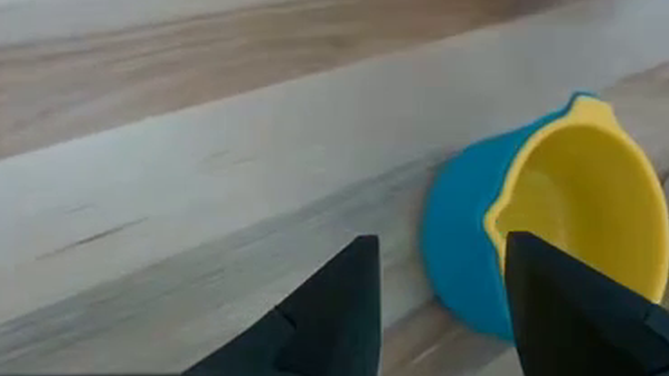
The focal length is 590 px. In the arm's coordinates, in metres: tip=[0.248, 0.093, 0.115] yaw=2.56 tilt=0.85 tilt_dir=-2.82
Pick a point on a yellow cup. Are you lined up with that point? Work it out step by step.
Yellow cup: pixel (588, 205)
Spot straight below the gripper: (236, 289)
Error right in the image ≈ 0.134 m
Error up in the image ≈ 0.037 m
Image right, in the arm's axes = (cos(yaw), sin(yaw)) = (cos(2.56), sin(2.56)) = (-0.836, 0.549)
Image up, in the arm's axes = (-sin(yaw), cos(yaw)) = (-0.549, -0.836)
Move = error right × image right + error up × image up = 0.134 × (-0.836, 0.549) + 0.037 × (-0.549, -0.836) = (-0.132, 0.043) m
New position = tip + move = (0.248, 0.093) + (-0.132, 0.043) = (0.116, 0.136) m
Length of the move = √((-0.132)² + 0.043²) = 0.139 m
Lined up (within 0.02 m)? 0.139 ≥ 0.02, so no
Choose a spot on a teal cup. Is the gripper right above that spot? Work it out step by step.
Teal cup: pixel (460, 252)
Spot straight below the gripper: (236, 289)
Error right in the image ≈ 0.067 m
Error up in the image ≈ 0.013 m
Image right, in the arm's axes = (cos(yaw), sin(yaw)) = (cos(2.56), sin(2.56)) = (-0.836, 0.549)
Image up, in the arm's axes = (-sin(yaw), cos(yaw)) = (-0.549, -0.836)
Move = error right × image right + error up × image up = 0.067 × (-0.836, 0.549) + 0.013 × (-0.549, -0.836) = (-0.063, 0.026) m
New position = tip + move = (0.248, 0.093) + (-0.063, 0.026) = (0.185, 0.119) m
Length of the move = √((-0.063)² + 0.026²) = 0.068 m
Lined up (within 0.02 m)? 0.068 ≥ 0.02, so no
